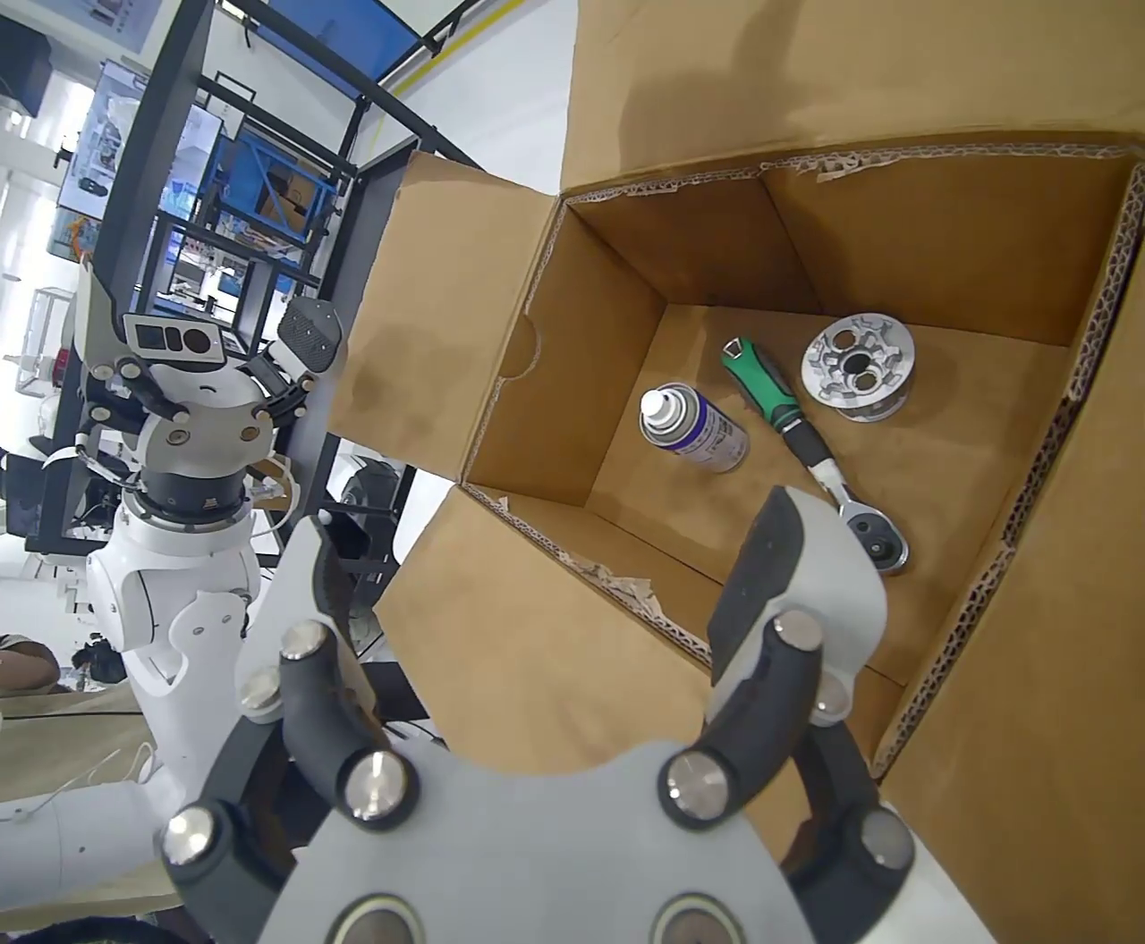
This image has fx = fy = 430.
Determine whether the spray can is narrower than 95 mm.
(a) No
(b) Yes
(b)
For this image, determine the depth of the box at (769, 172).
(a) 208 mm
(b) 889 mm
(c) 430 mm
(a)
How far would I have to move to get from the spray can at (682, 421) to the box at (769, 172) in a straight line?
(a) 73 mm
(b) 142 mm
(b)
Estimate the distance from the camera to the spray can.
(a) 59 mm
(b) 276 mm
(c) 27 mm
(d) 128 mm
(b)
